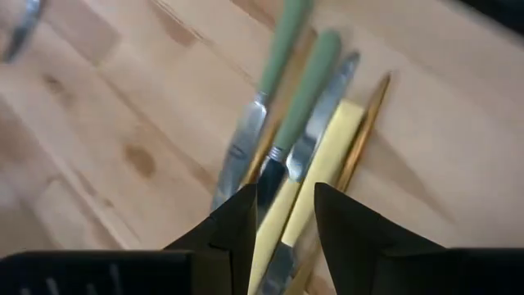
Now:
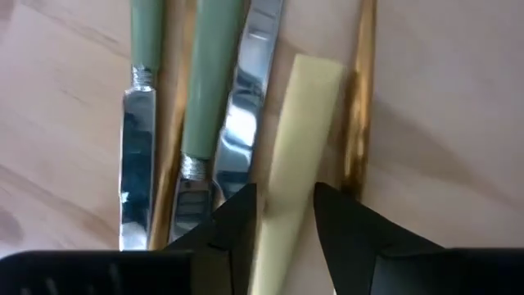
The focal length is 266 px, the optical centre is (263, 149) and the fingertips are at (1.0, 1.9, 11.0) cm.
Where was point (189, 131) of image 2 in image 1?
[280, 136]
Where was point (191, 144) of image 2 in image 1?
[279, 143]
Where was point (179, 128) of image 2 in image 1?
[273, 132]
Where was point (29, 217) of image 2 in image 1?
[162, 161]
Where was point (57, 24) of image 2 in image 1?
[218, 58]
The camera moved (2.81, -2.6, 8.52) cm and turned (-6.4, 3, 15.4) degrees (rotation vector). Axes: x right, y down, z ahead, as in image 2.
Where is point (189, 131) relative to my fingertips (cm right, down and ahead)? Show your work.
Same point in image 1: (280, 136)
Lens distortion: small
Without the rotation = (280, 136) rotated by (6.4, -3, -15.4) degrees = (258, 104)
Parallax in x = 258 - 189 = 69 px
Pixels from centre = 258 - 263 = -5 px
Depth = (focal length * move right - pixels from centre * move ahead) / parallax = (266 * 2.81 - (-5) * 8.52) / 69 = (747.46 - (-42.6)) / 69 = 790.06 / 69 = 11.5 cm
Right of the camera = (x - centre x) * depth / focal length = (189 - 263) * 11.5 / 266 = -3.2 cm
Down from the camera = (y - centre y) * depth / focal length = (131 - 149) * 11.5 / 266 = -0.8 cm
From the fingertips = (right, down, depth) - fingertips = (-3.2, -0.8, 11.5) - (1.0, 1.9, 11.0) = (-4.2, -2.7, 0.5) cm
Between the fingers? no
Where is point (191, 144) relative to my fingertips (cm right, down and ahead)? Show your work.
Same point in image 1: (279, 143)
Lens distortion: small
Without the rotation = (279, 143) rotated by (6.4, -3, -15.4) degrees = (259, 111)
Parallax in x = 259 - 191 = 68 px
Pixels from centre = 259 - 263 = -4 px
Depth = (focal length * move right - pixels from centre * move ahead) / parallax = (266 * 2.81 - (-4) * 8.52) / 68 = (747.46 - (-34.08)) / 68 = 781.54 / 68 = 11.5 cm
Right of the camera = (x - centre x) * depth / focal length = (191 - 263) * 11.5 / 266 = -3.1 cm
Down from the camera = (y - centre y) * depth / focal length = (144 - 149) * 11.5 / 266 = -0.2 cm
From the fingertips = (right, down, depth) - fingertips = (-3.1, -0.2, 11.5) - (1.0, 1.9, 11.0) = (-4.1, -2.1, 0.5) cm
Between the fingers? no
